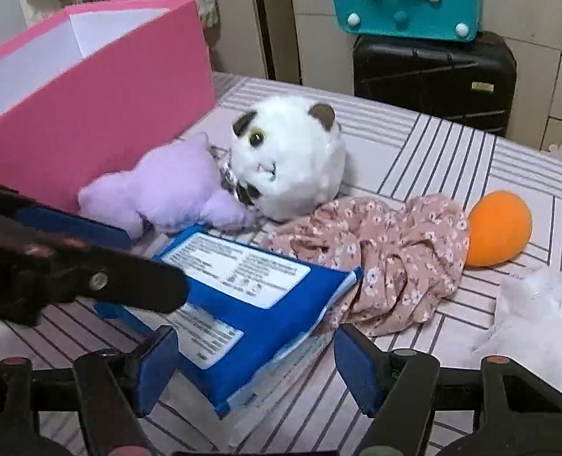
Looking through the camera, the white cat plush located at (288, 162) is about 232 mm away.
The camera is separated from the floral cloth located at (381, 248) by 200 mm.
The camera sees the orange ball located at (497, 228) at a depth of 218 mm.
